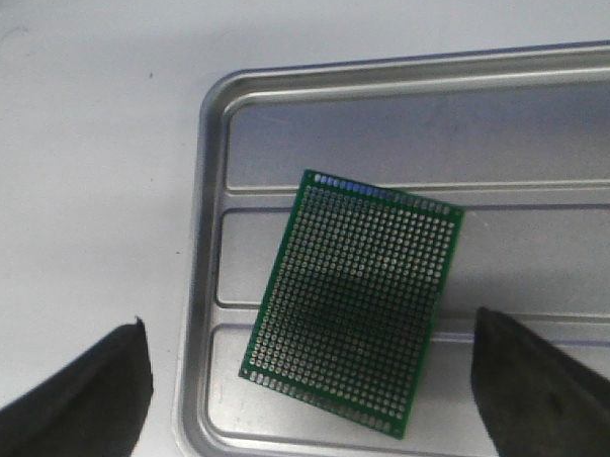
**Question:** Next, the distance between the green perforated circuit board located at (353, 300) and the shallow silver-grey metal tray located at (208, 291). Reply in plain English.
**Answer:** Around 2.2 inches, point to point.

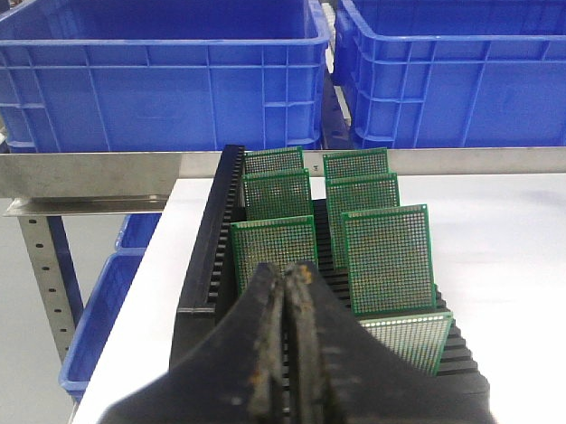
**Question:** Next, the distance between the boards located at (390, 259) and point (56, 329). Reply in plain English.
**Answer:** Around 30.3 inches, point to point.

